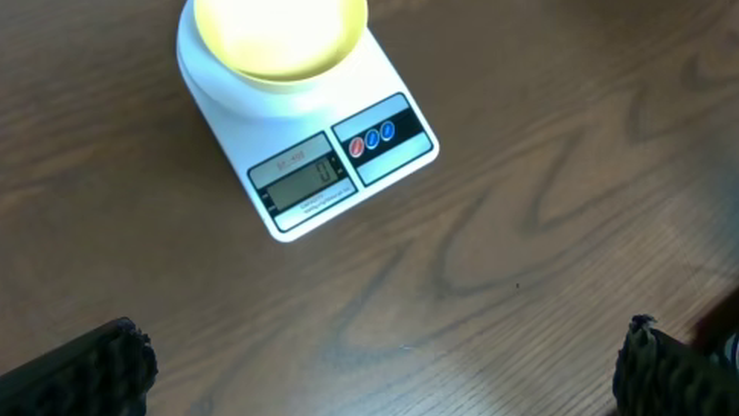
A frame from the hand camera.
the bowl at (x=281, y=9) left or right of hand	left
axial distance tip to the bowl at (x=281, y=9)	33.1 centimetres
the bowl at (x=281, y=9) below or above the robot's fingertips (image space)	above
